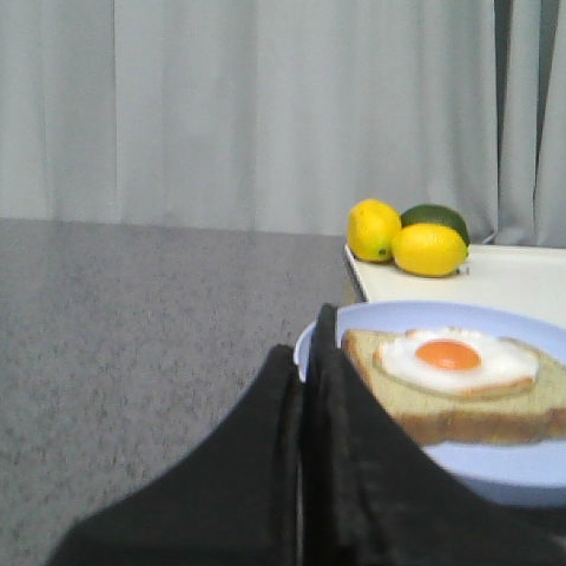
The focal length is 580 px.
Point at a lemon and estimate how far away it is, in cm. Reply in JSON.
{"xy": [374, 226], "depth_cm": 65.1}
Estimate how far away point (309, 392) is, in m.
0.117
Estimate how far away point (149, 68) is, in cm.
72.1
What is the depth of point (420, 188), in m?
0.802
